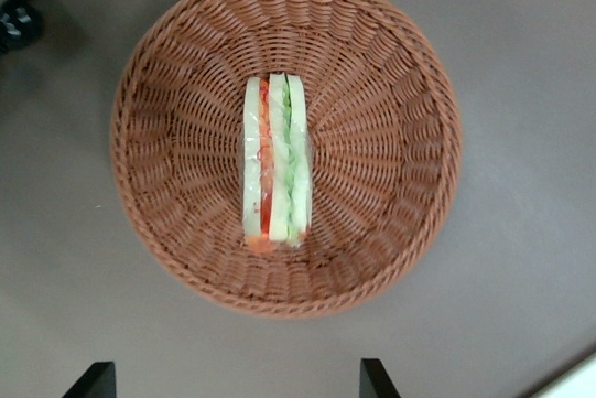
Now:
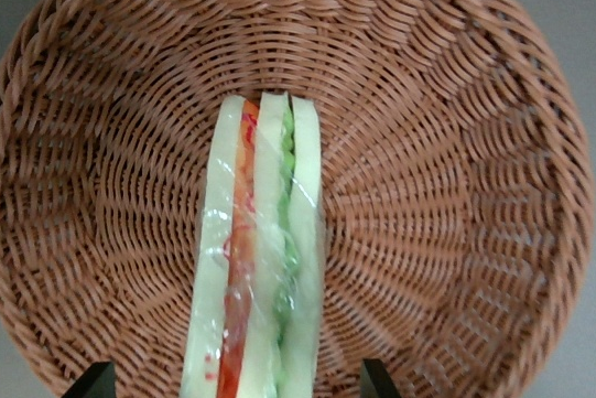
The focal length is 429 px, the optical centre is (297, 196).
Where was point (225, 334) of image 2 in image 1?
[262, 193]
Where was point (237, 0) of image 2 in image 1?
[250, 22]
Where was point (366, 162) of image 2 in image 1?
[334, 110]
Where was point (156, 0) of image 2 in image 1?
[206, 26]
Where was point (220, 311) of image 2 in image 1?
[258, 183]
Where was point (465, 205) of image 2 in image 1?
[398, 132]
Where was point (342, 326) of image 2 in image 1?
[330, 215]
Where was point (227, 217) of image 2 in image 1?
[257, 141]
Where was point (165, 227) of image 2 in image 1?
[217, 162]
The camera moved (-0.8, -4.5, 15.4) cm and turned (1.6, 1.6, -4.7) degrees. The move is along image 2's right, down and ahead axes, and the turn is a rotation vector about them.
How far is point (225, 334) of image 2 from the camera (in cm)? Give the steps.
Same point in image 1: (262, 193)
Lens distortion: small
With the camera's turn undone = (262, 193) rotated by (-1.6, -1.6, 4.7) degrees = (250, 202)
Disparity in y = 202 - 334 = -132 px
Pixels from centre = 202 - 196 = 6 px
Depth = (focal length * move down - pixels from centre * move ahead) / disparity = (429 * (-4.5) - 6 * 15.4) / (-132) = (-1930.5 - 92.4) / (-132) = -2022.9 / (-132) = 15.3 cm
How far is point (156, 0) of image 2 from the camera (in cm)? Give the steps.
Same point in image 1: (206, 26)
Lens distortion: small
With the camera's turn undone = (206, 26) rotated by (-1.6, -1.6, 4.7) degrees = (208, 31)
Disparity in x = 208 - 156 = 52 px
Pixels from centre = 208 - 297 = -89 px
Depth = (focal length * move right - pixels from centre * move ahead) / disparity = (429 * (-0.8) - (-89) * 15.4) / 52 = (-343.2 - (-1370.6)) / 52 = 1027.4 / 52 = 19.8 cm
